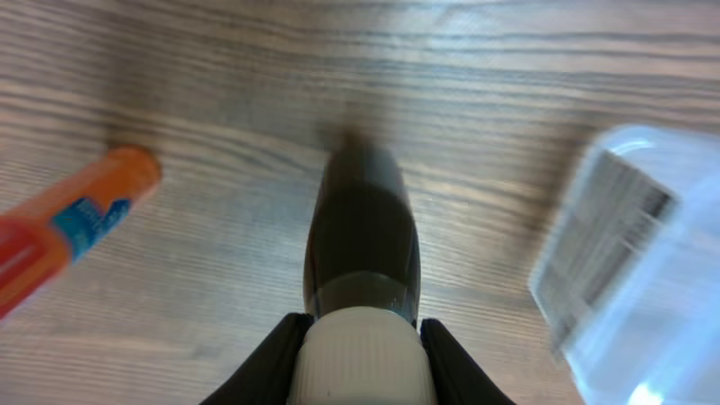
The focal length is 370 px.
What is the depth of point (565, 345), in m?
0.169
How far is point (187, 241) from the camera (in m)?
0.210
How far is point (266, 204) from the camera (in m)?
0.199
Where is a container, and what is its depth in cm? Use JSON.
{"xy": [626, 276], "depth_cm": 13.8}
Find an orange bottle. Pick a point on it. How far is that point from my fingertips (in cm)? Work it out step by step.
Where the fingertips would meet: pixel (357, 332), depth ≈ 9.5 cm
Orange bottle: pixel (53, 226), depth ≈ 12.6 cm
Ahead = object depth - fingertip depth = 12.6 - 9.5 = 3.1 cm
Right of the fingertips ≈ -10.6 cm
Down from the fingertips ≈ -2.6 cm
Distance = sqrt(ahead^2 + right^2 + down^2) = sqrt(3.1^2 + (-10.6)^2 + (-2.6)^2) = 11.3 cm
